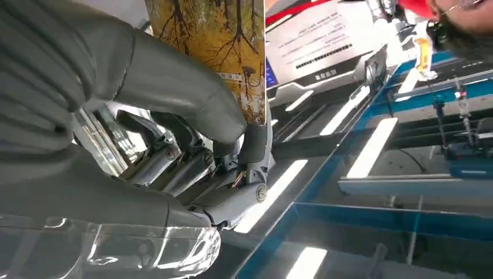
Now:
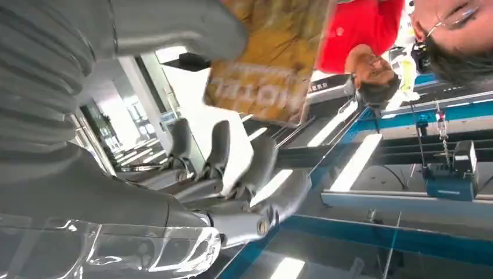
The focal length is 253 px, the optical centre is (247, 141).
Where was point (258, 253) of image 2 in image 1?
[279, 244]
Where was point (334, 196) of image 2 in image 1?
[352, 183]
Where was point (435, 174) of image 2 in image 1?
[459, 153]
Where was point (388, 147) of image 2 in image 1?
[405, 130]
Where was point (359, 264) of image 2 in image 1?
[382, 250]
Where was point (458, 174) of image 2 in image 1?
[483, 153]
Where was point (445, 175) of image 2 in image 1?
[469, 155]
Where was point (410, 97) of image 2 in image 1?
[427, 76]
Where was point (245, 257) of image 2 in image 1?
[266, 249]
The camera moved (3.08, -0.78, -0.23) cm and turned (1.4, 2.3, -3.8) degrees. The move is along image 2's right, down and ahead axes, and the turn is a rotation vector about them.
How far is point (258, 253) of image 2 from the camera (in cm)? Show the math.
In image 1: (279, 244)
Lens distortion: small
Corrected for the turn = (279, 244) rotated by (-1.4, -2.3, 3.8) degrees = (262, 252)
Disparity in x = 262 − 258 = 4 px, too small to triangulate
Depth by eye ≈ 241.3 cm
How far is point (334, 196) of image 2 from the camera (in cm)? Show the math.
In image 1: (352, 183)
Lens distortion: small
Corrected for the turn = (352, 183) rotated by (-1.4, -2.3, 3.8) degrees = (338, 195)
Disparity in x = 338 − 334 = 4 px, too small to triangulate
Depth by eye ≈ 248.6 cm
